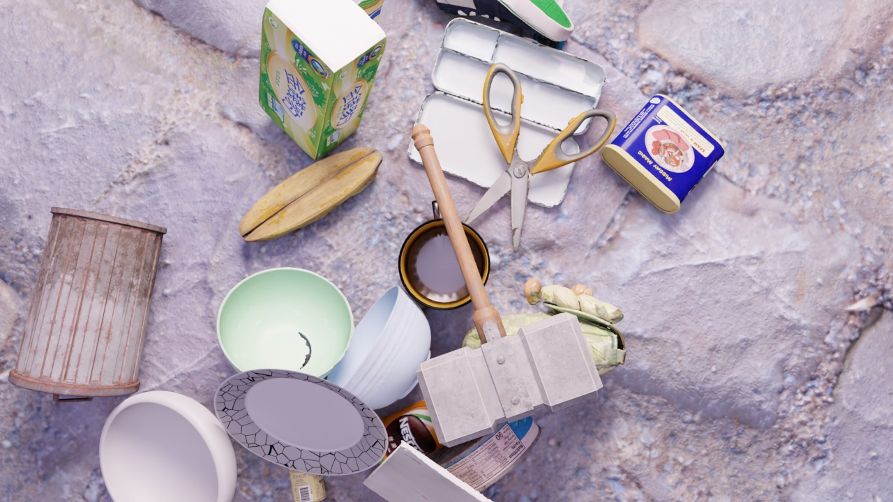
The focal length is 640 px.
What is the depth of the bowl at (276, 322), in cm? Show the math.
Edge pixels: (216, 324), (354, 325)
Physical size parallel to the image plane ≈ 15.9 cm
Apparent size = √((354 − 216)² + (325 − 324)²) = 138 px
Depth = focal length × physical size / apparent size = 640 × 15.9 / 138 = 73.7 cm
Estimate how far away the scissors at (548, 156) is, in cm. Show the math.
Edge pixels: (574, 117), (515, 250)
Physical size parallel to the image plane ≈ 17.5 cm
Apparent size = √((574 − 515)² + (250 − 117)²) = 145 px
Depth = focal length × physical size / apparent size = 640 × 17.5 / 145 = 77.2 cm
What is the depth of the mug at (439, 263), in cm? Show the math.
Edge pixels: (470, 226), (414, 301)
Physical size parallel to the image plane ≈ 10.8 cm
Apparent size = √((470 − 414)² + (301 − 226)²) = 94 px
Depth = focal length × physical size / apparent size = 640 × 10.8 / 94 = 73.5 cm
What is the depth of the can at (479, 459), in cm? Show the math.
Edge pixels: (435, 462), (536, 424)
Physical size parallel to the image plane ≈ 12.2 cm
Apparent size = √((536 − 435)² + (462 − 424)²) = 108 px
Depth = focal length × physical size / apparent size = 640 × 12.2 / 108 = 72.3 cm
